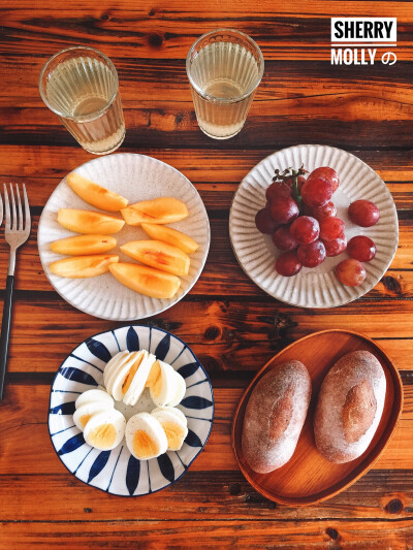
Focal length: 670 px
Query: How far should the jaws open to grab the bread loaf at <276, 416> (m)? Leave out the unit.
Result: 0.068
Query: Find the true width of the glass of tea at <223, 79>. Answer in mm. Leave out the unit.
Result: 85
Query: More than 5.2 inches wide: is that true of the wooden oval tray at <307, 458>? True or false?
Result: True
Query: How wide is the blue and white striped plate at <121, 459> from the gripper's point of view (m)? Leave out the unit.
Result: 0.196
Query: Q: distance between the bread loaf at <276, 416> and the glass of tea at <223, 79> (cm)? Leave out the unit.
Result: 41.4
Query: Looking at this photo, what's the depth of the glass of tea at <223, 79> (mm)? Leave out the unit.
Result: 831
